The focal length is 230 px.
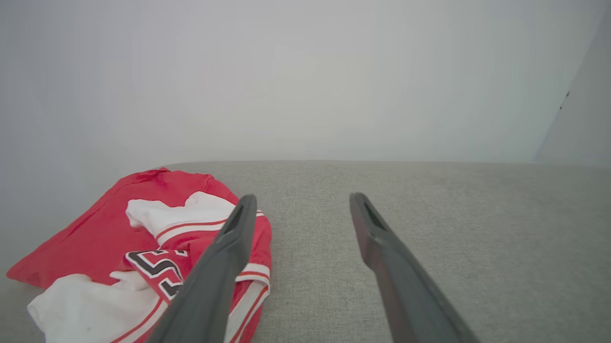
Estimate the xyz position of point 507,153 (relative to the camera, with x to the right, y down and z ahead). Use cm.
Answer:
(57.4, -3.4, 65.1)

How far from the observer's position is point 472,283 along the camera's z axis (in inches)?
8.82

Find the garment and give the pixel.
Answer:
[95,238]

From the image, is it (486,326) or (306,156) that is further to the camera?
(306,156)

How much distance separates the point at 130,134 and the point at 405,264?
720 mm

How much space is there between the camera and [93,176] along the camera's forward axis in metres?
0.655

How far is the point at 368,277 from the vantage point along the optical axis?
232 millimetres

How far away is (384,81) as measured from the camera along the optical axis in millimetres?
545

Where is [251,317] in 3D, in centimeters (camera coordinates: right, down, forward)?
(-4.3, 12.6, 19.2)

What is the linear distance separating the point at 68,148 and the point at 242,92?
50.4 cm

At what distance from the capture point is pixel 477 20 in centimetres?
47.8

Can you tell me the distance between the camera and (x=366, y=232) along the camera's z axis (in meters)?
0.083

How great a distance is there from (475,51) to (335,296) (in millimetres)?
592

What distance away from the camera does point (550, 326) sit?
189mm

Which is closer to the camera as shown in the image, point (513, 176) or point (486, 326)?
point (486, 326)

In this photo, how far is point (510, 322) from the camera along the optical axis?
194 millimetres

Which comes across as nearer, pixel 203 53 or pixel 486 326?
pixel 486 326

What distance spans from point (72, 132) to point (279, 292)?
708 mm
